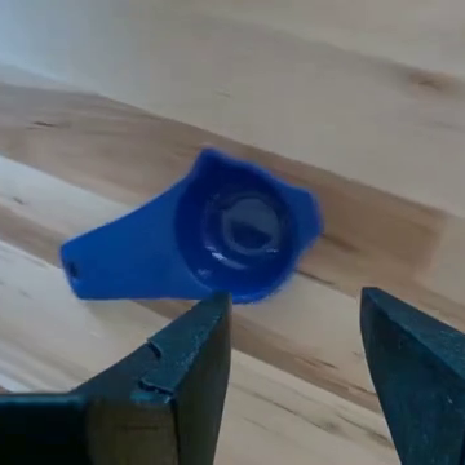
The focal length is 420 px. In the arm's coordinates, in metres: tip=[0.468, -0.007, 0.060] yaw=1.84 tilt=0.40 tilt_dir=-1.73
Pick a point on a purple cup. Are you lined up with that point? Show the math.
Purple cup: at (215, 239)
Spot straight below the gripper: (343, 251)
Gap right in the picture ~ -0.051 m
Gap up in the picture ~ 0.003 m
Picture right, in the arm's axes = (cos(yaw), sin(yaw)) = (cos(1.84), sin(1.84)) = (-0.266, 0.964)
Picture up, in the arm's axes = (-sin(yaw), cos(yaw)) = (-0.964, -0.266)
Move = gap right * picture right + gap up * picture up = -0.051 * (-0.266, 0.964) + 0.003 * (-0.964, -0.266) = (0.011, -0.050) m
Goal = tip + move = (0.468, -0.007) + (0.011, -0.050) = (0.479, -0.057) m
Distance to move = sqrt(0.011**2 + (-0.050)**2) = 0.051 m
Lined up (within 0.02 m)? 0.051 >= 0.02, so no
